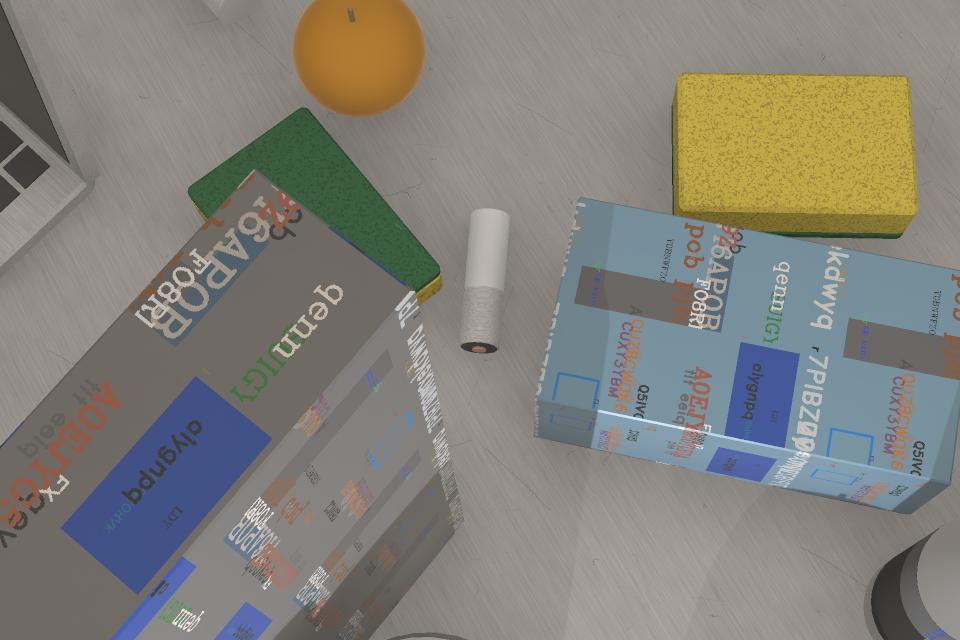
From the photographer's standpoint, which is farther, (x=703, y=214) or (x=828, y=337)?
(x=703, y=214)

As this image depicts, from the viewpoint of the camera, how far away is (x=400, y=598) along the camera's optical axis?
64.1cm

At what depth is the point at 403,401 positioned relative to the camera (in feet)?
1.37

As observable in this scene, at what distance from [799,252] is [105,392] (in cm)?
35.1

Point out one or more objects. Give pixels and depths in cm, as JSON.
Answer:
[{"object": "battery", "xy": [484, 281], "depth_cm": 67.1}, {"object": "box", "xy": [754, 357], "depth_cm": 60.5}]

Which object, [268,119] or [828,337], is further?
[268,119]

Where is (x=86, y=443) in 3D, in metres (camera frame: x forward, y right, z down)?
(0.347, -0.092, 0.029)

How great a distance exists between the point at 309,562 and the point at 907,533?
1.025 feet

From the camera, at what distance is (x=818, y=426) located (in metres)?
0.59

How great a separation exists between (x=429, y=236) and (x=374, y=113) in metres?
0.06

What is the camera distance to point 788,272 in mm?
616

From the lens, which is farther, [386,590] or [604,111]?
[604,111]

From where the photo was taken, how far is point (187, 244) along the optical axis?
0.36 meters

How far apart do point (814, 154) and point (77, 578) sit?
43.3 centimetres

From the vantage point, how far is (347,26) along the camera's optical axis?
0.67 metres

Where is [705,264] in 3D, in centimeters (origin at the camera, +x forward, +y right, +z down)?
(61.8, 9.4, -2.3)

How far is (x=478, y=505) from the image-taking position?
2.157 feet

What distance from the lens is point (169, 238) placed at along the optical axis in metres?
0.70
